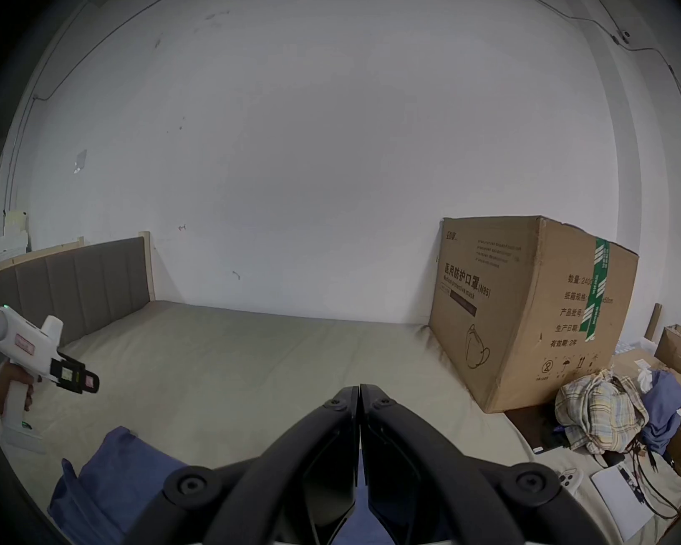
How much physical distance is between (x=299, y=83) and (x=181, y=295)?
1.21 meters

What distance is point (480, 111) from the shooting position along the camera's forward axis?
0.83 m

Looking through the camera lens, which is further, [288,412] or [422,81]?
[422,81]

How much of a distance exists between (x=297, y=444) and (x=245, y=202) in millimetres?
1100

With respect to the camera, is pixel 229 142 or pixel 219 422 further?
pixel 229 142

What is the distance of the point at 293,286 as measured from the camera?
1.06 m

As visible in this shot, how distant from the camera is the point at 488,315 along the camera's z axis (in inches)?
21.48

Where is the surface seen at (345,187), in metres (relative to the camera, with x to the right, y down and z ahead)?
(0.018, -0.361, 0.967)

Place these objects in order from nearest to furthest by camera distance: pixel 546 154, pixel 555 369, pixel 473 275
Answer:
pixel 555 369, pixel 473 275, pixel 546 154

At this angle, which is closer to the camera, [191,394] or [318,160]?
[191,394]

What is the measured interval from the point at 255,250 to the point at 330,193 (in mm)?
421

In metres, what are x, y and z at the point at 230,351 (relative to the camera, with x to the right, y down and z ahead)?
(-0.373, 0.255, 0.713)

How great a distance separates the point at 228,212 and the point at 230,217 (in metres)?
0.03

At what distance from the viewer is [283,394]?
0.54 meters

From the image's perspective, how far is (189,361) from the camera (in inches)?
24.23

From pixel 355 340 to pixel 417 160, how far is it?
0.79 meters

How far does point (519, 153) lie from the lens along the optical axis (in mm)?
850

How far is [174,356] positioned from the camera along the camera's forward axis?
0.62m

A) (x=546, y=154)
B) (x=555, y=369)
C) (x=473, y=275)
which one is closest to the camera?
(x=555, y=369)

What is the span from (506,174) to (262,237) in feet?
3.87

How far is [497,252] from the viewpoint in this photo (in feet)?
1.74

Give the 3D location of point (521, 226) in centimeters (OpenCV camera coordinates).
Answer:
(40.3, -11.0, 42.4)

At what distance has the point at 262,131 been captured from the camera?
36.92 inches
